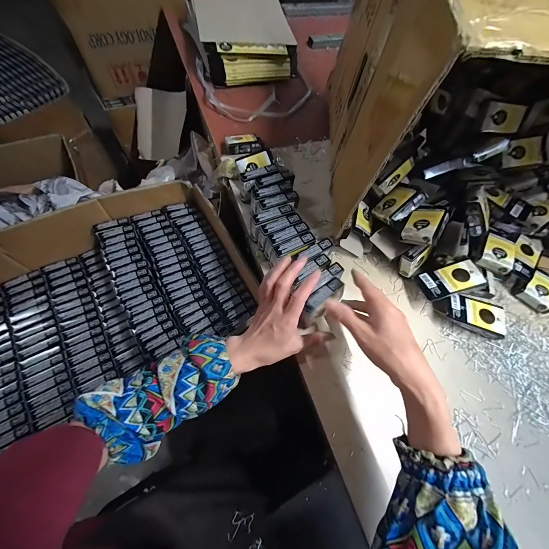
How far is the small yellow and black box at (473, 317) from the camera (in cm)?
41.4
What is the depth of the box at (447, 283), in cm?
41.4
